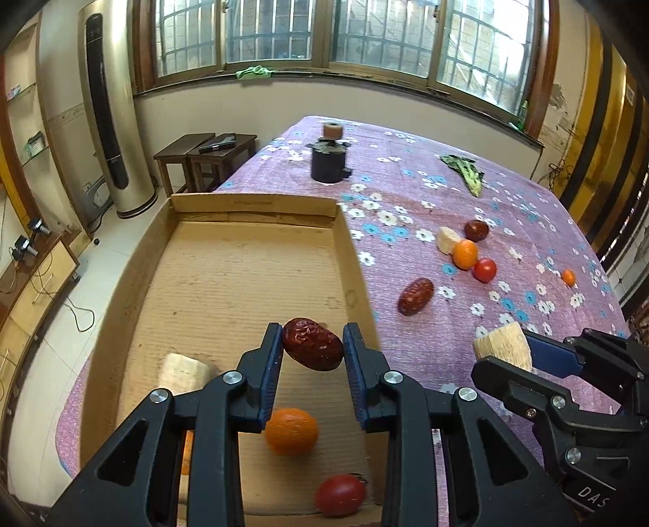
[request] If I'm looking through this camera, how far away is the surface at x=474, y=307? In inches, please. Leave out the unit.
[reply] 9.2
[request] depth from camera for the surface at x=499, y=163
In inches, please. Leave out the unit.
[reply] 42.4
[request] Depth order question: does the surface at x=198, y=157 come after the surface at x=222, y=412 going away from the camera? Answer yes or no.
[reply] Yes
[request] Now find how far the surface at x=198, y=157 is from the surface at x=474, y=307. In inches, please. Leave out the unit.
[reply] 53.5
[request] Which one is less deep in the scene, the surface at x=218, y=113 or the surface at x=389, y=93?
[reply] surface at x=389, y=93
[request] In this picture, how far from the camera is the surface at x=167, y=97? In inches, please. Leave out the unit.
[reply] 47.8
